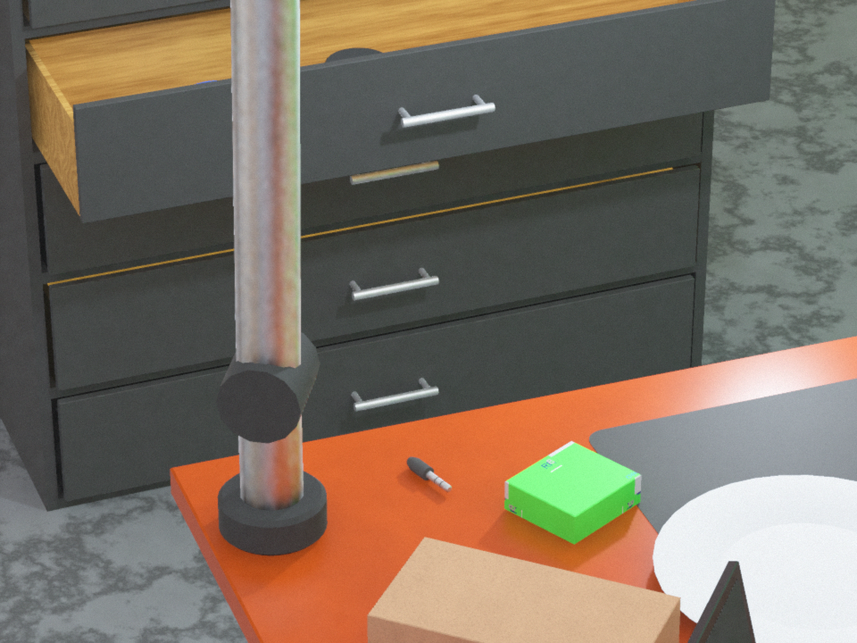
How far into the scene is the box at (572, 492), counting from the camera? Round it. around 2.6 metres
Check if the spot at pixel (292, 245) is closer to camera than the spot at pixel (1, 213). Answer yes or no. yes
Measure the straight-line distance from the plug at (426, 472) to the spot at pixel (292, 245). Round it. around 0.3 metres
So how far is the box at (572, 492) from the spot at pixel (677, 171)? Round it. around 1.5 metres
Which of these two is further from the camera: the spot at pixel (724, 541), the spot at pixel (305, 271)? the spot at pixel (305, 271)
